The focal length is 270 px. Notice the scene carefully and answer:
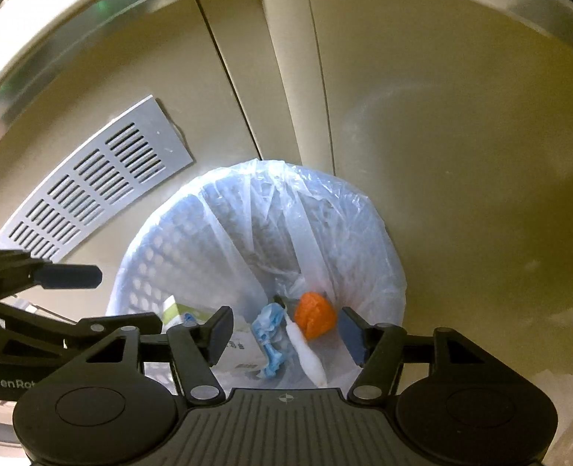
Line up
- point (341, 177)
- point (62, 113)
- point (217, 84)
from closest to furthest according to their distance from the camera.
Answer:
point (62, 113) → point (217, 84) → point (341, 177)

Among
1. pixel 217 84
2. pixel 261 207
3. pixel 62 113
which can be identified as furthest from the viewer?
pixel 261 207

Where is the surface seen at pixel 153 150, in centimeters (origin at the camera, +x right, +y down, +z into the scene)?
(-11.4, -7.2, 21.2)

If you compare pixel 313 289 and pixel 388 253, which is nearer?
pixel 388 253

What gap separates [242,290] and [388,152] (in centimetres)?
26.0

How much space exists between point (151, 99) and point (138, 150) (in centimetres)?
4.7

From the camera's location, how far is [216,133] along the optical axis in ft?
0.767

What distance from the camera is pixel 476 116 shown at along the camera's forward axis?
0.073 metres

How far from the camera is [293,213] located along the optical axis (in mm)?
256

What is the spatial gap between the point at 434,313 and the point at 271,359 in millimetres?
227

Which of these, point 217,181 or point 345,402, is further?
point 217,181

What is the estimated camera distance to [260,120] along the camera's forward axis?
0.246 m

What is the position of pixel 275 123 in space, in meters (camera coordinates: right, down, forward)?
(-0.011, -0.107, 0.257)

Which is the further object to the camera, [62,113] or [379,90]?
[62,113]

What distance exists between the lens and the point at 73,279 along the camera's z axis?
0.156 m

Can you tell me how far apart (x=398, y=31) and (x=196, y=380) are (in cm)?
13.5

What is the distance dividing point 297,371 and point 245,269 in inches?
5.64

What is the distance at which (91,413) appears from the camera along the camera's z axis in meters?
0.038

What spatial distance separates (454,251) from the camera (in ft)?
0.407

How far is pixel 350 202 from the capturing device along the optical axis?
0.208 m

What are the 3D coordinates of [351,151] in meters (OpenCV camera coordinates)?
(0.046, -0.058, 0.187)

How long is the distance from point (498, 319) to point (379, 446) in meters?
0.109

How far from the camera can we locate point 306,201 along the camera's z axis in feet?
0.790
